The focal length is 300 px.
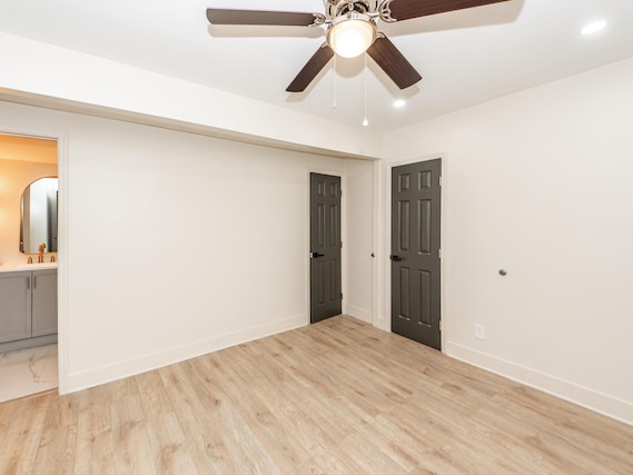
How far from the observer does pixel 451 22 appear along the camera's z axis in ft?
5.93

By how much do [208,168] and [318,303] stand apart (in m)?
2.31

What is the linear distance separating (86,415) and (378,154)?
391 centimetres

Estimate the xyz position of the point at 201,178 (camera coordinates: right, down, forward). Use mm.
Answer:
(-1232, -630, 3120)

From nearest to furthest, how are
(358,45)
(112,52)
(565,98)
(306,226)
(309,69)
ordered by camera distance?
(358,45)
(309,69)
(112,52)
(565,98)
(306,226)

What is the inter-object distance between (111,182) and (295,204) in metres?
2.06

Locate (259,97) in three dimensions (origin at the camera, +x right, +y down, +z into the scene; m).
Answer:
(-0.53, -1.31, 2.74)

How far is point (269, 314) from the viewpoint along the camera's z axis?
3.74 metres

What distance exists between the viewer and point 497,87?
105 inches

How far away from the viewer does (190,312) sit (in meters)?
3.10

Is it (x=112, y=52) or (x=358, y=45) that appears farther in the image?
(x=112, y=52)

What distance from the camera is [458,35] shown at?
6.30 feet

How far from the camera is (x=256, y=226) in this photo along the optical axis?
358 centimetres

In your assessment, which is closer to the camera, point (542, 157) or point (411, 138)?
point (542, 157)

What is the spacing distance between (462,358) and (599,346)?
1097 millimetres

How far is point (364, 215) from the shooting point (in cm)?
424

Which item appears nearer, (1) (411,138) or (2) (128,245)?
(2) (128,245)

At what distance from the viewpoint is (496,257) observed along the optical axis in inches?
116

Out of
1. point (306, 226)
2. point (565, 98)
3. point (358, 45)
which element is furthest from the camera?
point (306, 226)

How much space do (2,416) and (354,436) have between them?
258 centimetres

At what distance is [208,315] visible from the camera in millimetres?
3222

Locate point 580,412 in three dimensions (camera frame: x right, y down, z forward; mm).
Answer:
(2015, 1340, 2372)

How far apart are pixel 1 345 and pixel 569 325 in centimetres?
562
